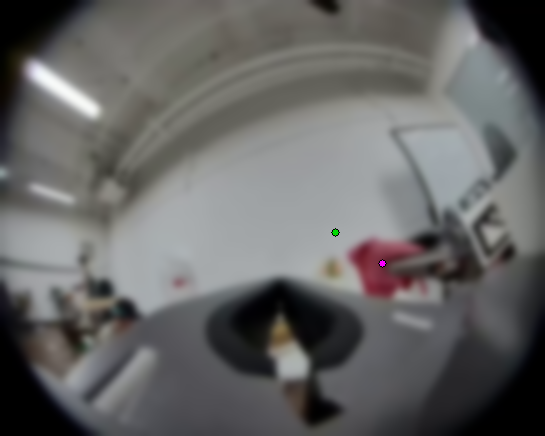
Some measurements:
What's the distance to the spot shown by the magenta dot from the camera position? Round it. about 0.16 m
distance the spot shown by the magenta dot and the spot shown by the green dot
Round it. about 0.74 m
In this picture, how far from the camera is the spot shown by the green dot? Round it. about 0.86 m
